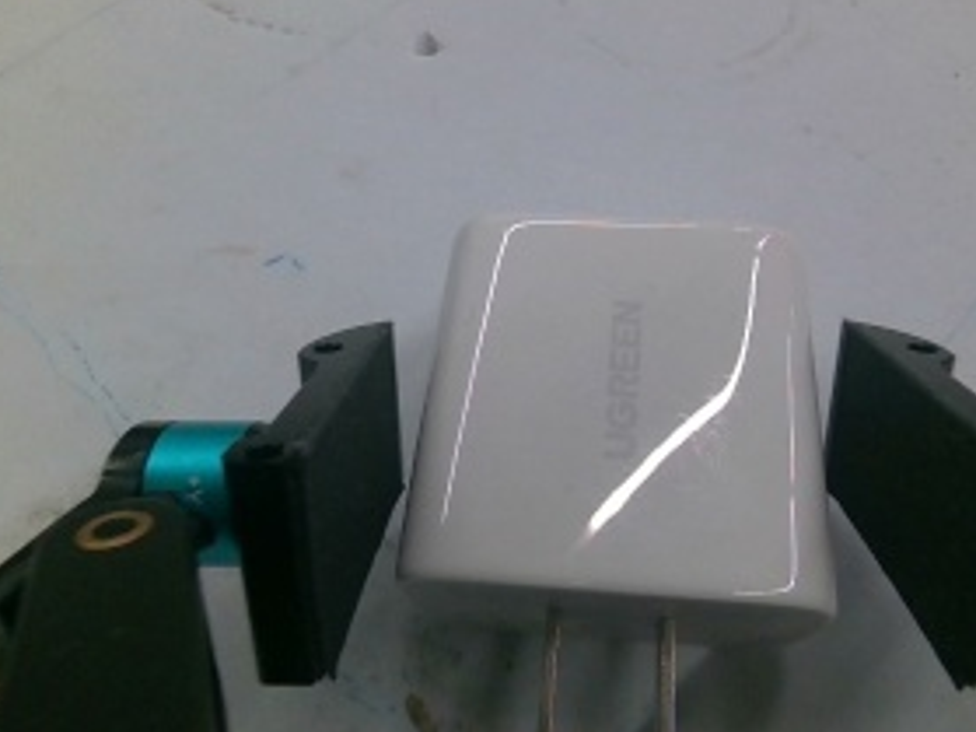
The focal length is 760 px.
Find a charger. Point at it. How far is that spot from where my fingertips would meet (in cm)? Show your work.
Where the fingertips would meet: pixel (614, 421), depth: about 11.4 cm
Charger: pixel (617, 513), depth: about 7.8 cm
Ahead = object depth - fingertip depth = 7.8 - 11.4 = -3.6 cm
Right of the fingertips: about -0.3 cm
Down from the fingertips: about 0.7 cm
Straight-line distance = sqrt(ahead^2 + right^2 + down^2) = sqrt((-3.6)^2 + (-0.3)^2 + 0.7^2) = 3.7 cm
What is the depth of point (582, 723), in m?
0.10
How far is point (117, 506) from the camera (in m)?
0.07
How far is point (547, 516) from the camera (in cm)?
8.4
